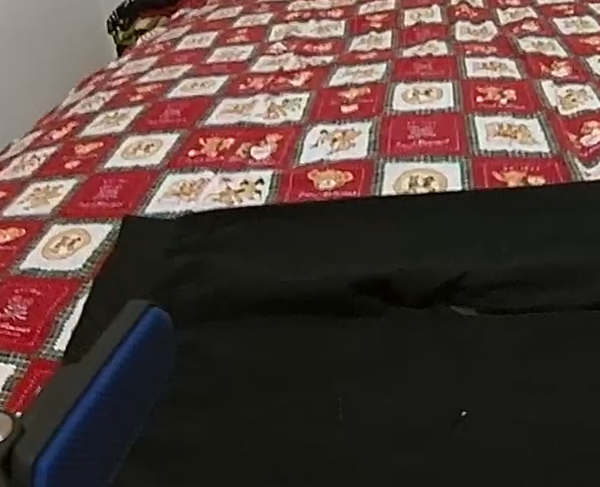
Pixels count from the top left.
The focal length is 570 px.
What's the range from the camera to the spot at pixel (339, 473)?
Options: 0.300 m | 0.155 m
0.300 m
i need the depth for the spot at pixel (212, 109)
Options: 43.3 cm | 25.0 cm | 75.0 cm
75.0 cm
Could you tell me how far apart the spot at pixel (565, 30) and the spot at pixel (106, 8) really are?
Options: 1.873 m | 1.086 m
1.873 m
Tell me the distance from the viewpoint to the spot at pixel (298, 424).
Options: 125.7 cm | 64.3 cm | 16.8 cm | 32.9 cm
32.9 cm
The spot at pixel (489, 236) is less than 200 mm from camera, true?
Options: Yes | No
No
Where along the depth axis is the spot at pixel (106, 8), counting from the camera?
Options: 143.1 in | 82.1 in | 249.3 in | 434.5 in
82.1 in
